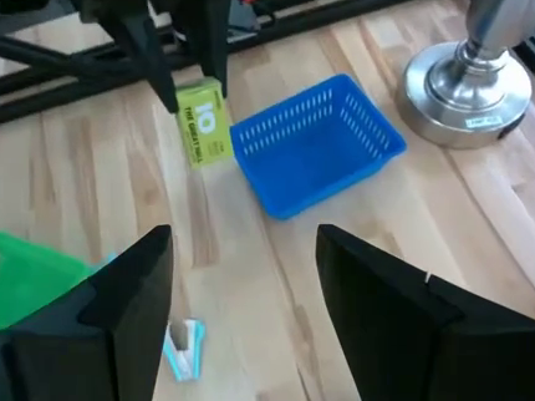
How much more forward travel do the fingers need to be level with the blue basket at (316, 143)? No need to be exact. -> 36 centimeters
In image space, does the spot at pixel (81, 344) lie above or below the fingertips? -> below
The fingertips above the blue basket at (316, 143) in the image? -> no
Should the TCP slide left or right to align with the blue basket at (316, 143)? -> right
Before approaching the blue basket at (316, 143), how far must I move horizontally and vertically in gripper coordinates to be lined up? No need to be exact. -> right: 11 centimeters, down: 7 centimeters
